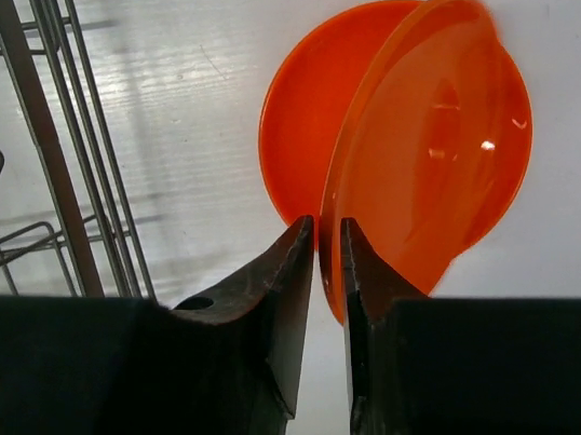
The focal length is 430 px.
tcp to the rack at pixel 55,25 along the approach axis, how far
(Unit: cm) Just the number.
=> 11.3
Work out how far the orange plate at pixel 316,81 is from the camera's viewpoint. (Unit: cm) Just the number.
=> 22.0
Which side of the fingers is the rack on, and how far over in cm? Just the number. Count right as positive.
=> -14.1
Does the ray from the fingers go within 3 centimeters of the orange plate at pixel 316,81? Answer yes or no.
=> yes
